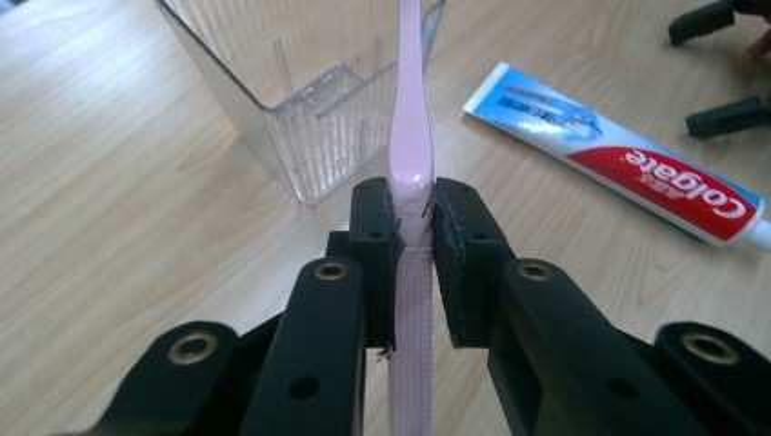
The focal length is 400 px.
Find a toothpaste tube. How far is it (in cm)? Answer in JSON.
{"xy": [690, 195], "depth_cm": 24.0}
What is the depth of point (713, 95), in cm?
31.5
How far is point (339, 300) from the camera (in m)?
0.07
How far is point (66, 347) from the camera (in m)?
0.22
